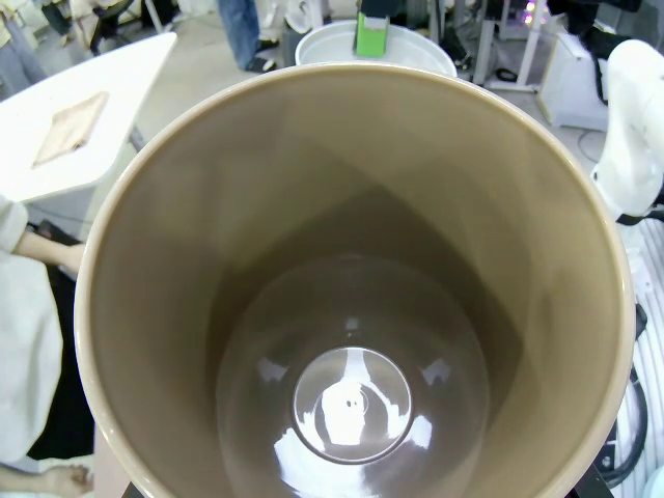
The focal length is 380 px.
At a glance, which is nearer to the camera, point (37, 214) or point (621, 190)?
point (621, 190)

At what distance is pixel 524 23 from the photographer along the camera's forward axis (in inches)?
88.79

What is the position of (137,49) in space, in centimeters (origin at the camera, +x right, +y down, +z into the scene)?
(-56.0, -59.1, 86.7)

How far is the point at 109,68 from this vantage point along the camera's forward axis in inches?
32.84

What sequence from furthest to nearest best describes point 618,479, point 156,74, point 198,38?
point 198,38
point 156,74
point 618,479

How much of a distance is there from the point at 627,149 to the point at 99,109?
103.7cm

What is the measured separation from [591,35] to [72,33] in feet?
14.139

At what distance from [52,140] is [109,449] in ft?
2.471

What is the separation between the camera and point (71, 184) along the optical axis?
24.70 inches

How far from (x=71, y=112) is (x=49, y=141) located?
97mm

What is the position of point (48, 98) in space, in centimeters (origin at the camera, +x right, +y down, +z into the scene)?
(-85.6, -47.3, 83.1)

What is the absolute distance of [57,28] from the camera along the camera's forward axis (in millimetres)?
2555

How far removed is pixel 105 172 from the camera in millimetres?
631

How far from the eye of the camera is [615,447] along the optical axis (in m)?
0.439

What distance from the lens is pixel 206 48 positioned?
7.605 feet

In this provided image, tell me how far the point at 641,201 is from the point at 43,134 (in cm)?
127.3

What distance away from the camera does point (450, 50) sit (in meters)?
1.797

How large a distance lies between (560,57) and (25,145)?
2271 millimetres

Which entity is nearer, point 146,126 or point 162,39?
point 162,39

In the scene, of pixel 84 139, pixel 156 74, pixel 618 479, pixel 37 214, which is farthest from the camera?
pixel 37 214

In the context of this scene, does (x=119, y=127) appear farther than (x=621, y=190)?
Yes

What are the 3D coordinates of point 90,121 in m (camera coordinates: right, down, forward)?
(-0.553, -0.305, 0.701)

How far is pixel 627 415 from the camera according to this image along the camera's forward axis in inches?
18.19
